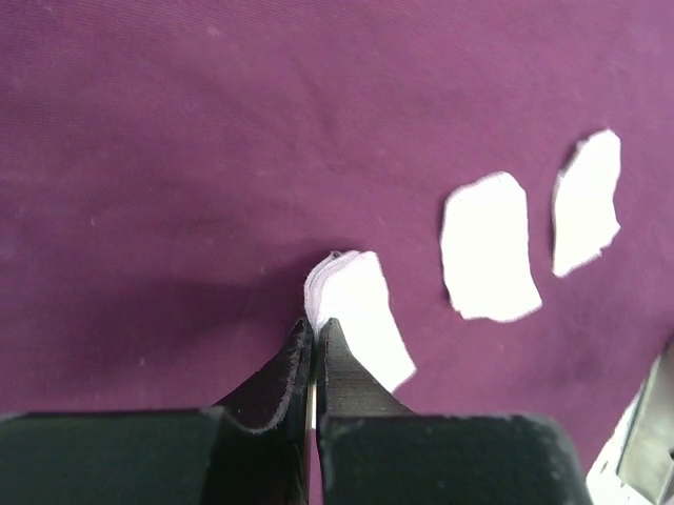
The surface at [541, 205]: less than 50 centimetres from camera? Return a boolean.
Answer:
true
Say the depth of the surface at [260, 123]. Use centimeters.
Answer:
approx. 13.2 centimetres
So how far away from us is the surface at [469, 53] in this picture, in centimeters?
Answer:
approx. 16.5 centimetres
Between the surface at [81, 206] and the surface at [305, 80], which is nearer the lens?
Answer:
the surface at [81, 206]
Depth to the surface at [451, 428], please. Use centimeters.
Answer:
approx. 3.3 centimetres
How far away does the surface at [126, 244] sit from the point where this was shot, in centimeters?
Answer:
approx. 12.3 centimetres
